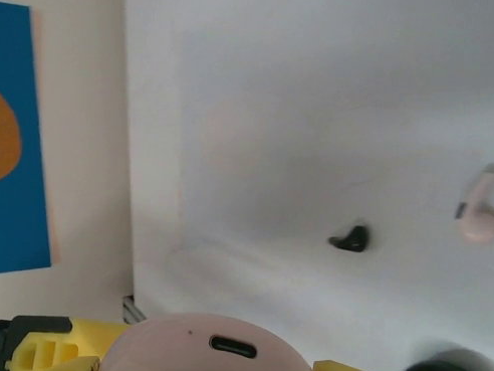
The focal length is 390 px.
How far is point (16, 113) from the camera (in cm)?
61.6
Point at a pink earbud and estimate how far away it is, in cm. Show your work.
Position in the image: (480, 220)
Edges: (477, 180), (480, 242)
Size in the image = sqrt((480 - 477)^2 + (242 - 180)^2) = 62 px
Actual size ≈ 2.9 cm
Distance from the camera = focal length * actual size / size in the image = 390 * 2.9 / 62 = 18.2 cm
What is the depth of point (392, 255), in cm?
22.5
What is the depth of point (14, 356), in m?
0.16
